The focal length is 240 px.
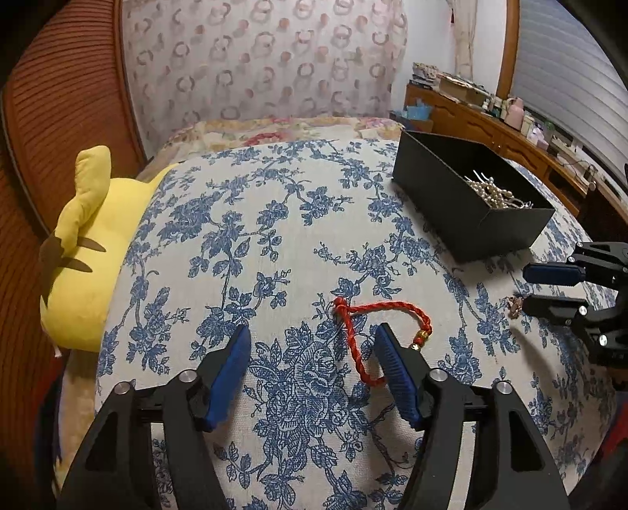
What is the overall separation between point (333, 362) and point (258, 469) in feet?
0.230

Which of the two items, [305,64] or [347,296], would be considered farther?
[305,64]

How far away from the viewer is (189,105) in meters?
1.443

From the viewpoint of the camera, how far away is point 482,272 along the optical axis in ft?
0.530

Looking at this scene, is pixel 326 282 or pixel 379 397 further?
pixel 326 282

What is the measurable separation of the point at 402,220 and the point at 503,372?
14.5cm

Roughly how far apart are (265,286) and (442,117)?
6.675 ft

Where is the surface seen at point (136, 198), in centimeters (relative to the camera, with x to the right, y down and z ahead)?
(-37.1, -14.4, 38.9)

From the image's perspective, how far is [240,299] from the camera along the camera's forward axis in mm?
144

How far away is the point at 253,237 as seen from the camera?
0.583ft

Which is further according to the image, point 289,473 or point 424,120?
point 424,120

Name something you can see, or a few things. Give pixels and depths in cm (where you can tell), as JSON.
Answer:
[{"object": "blue-flowered cloth", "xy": [274, 219], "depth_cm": 19.1}, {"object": "red cord bracelet", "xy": [361, 334]}]

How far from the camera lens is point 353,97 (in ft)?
5.627

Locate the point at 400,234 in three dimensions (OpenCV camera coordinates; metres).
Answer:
(0.069, -0.026, 0.184)

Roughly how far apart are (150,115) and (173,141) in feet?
3.296

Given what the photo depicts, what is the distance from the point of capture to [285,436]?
0.095 meters

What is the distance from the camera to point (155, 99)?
1.279 metres

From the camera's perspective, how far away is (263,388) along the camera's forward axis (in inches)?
4.35
